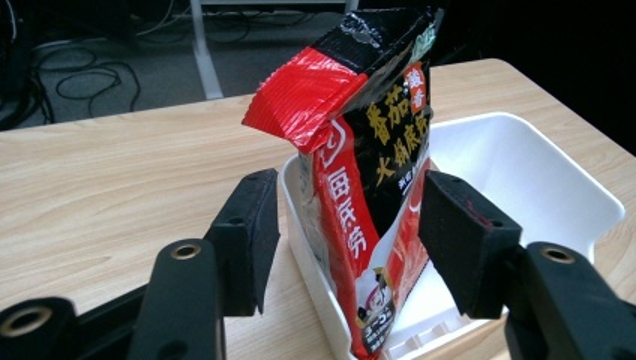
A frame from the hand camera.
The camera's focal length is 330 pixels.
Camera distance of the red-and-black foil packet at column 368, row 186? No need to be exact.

19 cm.

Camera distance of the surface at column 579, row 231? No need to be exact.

27 cm.

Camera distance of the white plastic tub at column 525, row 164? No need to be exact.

30 cm.

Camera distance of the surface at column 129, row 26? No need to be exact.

131 cm.

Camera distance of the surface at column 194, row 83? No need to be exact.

147 cm.

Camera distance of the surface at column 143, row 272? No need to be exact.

25 cm.

